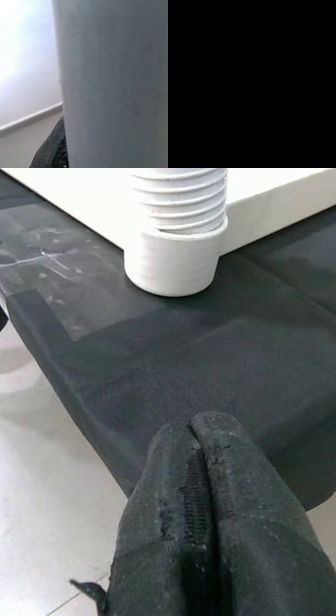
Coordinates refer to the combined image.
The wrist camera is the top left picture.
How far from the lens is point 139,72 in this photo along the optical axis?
0.054 m

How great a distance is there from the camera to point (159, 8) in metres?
0.051

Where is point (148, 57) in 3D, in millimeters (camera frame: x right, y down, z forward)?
(20, -8, 53)

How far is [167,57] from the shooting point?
5.3cm

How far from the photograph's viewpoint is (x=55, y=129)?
0.075 meters

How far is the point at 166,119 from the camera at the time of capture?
5.5 centimetres

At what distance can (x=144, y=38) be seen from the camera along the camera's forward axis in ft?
0.172

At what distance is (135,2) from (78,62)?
0.025m

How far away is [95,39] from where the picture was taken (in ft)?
0.185

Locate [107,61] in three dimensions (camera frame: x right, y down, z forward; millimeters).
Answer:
(8, -7, 56)

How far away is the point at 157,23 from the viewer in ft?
0.170

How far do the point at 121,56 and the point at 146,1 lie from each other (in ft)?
0.055

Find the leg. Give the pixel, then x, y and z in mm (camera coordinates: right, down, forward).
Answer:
(138, 87), at (17, 1, 55)
